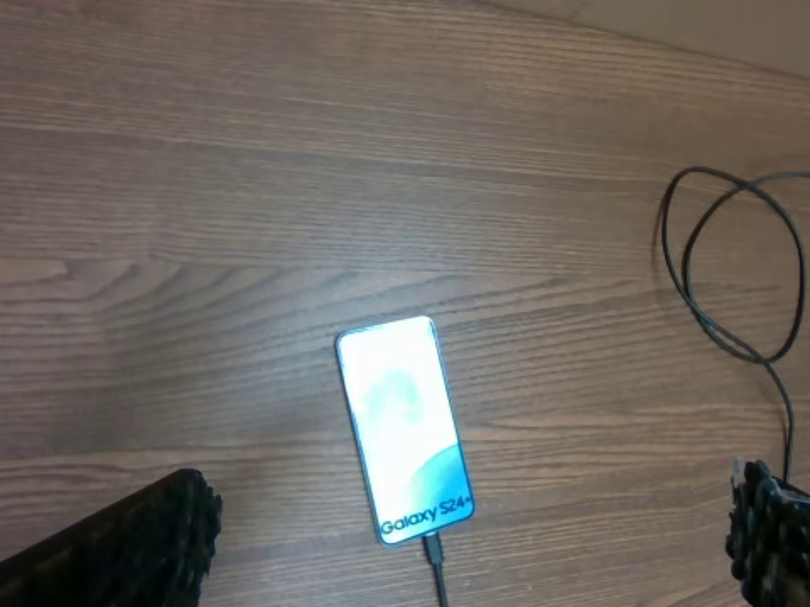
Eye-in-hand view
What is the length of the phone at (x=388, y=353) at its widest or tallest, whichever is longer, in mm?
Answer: 157 mm
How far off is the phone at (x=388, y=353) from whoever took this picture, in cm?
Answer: 41.2 cm
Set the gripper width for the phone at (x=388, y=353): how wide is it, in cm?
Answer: 7.4 cm
